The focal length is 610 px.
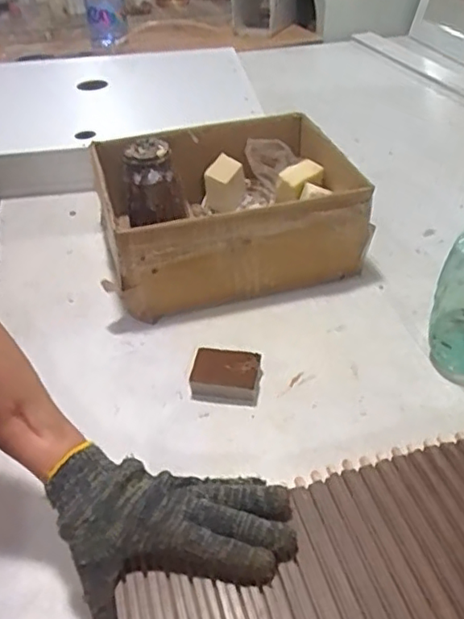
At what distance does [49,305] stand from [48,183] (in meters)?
0.308

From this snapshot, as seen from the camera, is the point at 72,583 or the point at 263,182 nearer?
the point at 72,583

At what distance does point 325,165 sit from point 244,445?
0.432 meters

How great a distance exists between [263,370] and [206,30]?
1393 millimetres

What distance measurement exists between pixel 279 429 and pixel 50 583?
0.248 meters

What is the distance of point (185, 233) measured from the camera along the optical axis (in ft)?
2.273

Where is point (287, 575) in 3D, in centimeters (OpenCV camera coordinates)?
(4.0, 19.2, 43.8)

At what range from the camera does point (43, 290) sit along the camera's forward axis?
80.2cm

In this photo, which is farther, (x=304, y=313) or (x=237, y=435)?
(x=304, y=313)

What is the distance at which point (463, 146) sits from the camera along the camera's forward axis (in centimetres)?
114.4

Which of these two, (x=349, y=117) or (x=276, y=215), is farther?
(x=349, y=117)

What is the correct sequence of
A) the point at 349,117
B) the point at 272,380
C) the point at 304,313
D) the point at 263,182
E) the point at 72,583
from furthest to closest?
the point at 349,117, the point at 263,182, the point at 304,313, the point at 272,380, the point at 72,583

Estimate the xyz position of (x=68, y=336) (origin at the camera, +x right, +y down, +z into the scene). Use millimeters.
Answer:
(-200, 33, 742)

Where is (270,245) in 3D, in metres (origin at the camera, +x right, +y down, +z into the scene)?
(0.046, -0.078, 0.731)

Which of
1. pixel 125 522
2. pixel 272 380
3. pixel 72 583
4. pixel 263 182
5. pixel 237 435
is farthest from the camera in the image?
pixel 263 182

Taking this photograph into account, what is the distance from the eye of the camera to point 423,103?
1296 mm

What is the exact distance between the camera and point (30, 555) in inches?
20.18

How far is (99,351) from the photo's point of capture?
71.7 centimetres

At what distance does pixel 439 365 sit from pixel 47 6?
5.929 ft

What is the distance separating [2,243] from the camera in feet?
2.968

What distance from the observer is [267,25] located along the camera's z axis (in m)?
1.844

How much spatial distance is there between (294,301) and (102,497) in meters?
0.388

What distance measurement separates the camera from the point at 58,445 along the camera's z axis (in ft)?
1.567
